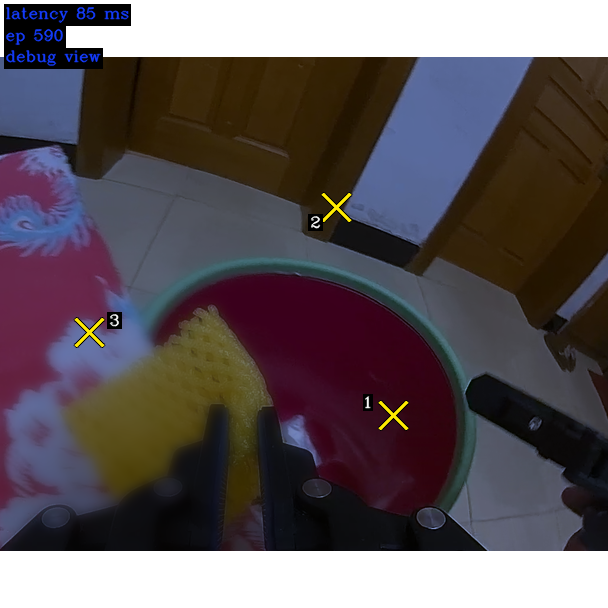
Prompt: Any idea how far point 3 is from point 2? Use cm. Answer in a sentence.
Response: I'd say 118.5 cm.

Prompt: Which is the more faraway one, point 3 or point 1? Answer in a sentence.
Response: The more distant is point 1.

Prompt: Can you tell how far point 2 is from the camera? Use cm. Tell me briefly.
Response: About 127.1 cm from the camera.

